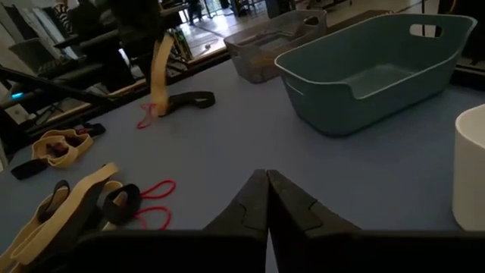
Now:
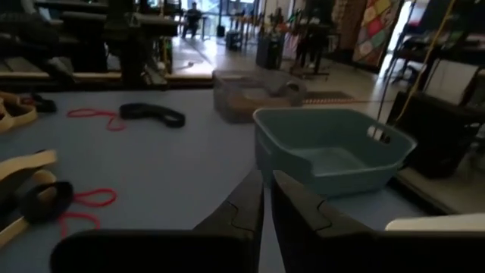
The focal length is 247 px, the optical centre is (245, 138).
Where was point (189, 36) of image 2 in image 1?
[197, 19]
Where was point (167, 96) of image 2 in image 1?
[191, 81]
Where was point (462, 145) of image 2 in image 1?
out of view
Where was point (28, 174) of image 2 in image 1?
[100, 187]
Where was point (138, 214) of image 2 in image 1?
[199, 192]
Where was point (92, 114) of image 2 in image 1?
[134, 122]
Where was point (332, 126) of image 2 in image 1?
[366, 43]
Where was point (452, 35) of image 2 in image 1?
out of view
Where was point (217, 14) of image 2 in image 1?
out of view
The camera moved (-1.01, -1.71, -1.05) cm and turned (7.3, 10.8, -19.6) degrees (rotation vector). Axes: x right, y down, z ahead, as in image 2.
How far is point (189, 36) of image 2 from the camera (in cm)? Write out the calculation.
Match in image 1: (197, 19)
Lens distortion: small
Without the rotation = (197, 19) rotated by (-7.3, -10.8, 19.6) degrees = (189, 35)
Parallax in y = 35 - 36 = -1 px, too small to triangulate
Depth by eye ≈ 463.8 cm
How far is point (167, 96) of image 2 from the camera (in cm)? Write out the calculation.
Match in image 1: (191, 81)
Lens distortion: small
Without the rotation = (191, 81) rotated by (-7.3, -10.8, 19.6) degrees = (161, 88)
Parallax in y = 88 - 96 = -8 px, too small to triangulate
Depth by eye ≈ 62.4 cm
